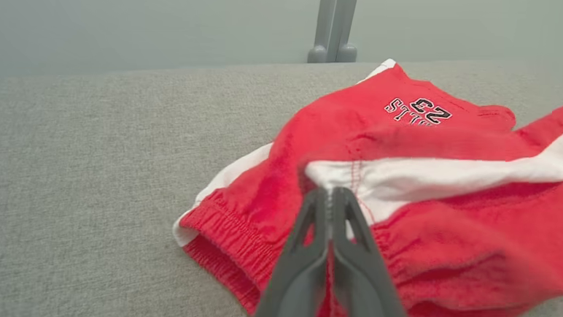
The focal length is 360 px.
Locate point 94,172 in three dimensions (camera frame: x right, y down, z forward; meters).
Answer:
(-0.124, 0.009, 0.251)

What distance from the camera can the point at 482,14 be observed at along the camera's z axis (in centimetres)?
78.1

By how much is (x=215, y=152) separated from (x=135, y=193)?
63 millimetres

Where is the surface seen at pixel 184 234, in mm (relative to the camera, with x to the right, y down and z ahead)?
(-54, 43, 204)

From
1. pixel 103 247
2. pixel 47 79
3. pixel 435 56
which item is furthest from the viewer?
pixel 435 56

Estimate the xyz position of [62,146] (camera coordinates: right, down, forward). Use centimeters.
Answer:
(-15.5, -0.8, 26.8)

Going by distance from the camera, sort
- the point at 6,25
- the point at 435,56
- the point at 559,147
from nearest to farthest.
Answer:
the point at 559,147, the point at 6,25, the point at 435,56

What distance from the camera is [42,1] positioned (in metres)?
0.568

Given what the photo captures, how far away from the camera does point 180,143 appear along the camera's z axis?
0.913ft

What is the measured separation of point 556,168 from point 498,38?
0.832m

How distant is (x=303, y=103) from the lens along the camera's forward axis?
335mm

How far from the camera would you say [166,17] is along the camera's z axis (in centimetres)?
62.8

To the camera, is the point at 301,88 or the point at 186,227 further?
the point at 301,88

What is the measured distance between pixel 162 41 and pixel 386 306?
670 millimetres

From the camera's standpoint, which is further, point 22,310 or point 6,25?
point 6,25

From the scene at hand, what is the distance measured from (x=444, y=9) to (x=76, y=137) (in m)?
0.758

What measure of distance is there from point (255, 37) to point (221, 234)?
1.878 ft

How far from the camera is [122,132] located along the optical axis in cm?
28.4

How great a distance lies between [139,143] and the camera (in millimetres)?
276

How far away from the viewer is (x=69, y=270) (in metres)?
0.197

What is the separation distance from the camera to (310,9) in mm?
684

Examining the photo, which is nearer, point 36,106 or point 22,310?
point 22,310

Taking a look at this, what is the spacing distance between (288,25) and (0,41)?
464 mm
